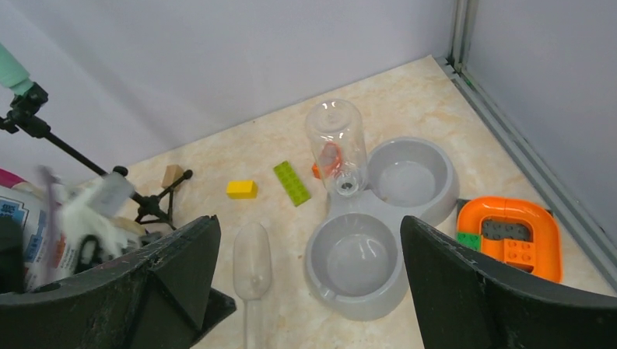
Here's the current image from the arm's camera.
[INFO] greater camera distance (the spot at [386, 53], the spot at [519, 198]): spot at [386, 53]
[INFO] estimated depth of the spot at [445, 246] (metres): 0.105
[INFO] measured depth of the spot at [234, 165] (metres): 0.683
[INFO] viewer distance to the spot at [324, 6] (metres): 0.585
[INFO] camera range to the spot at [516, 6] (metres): 0.511
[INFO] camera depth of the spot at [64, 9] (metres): 0.498
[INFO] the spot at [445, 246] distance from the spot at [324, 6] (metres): 0.574
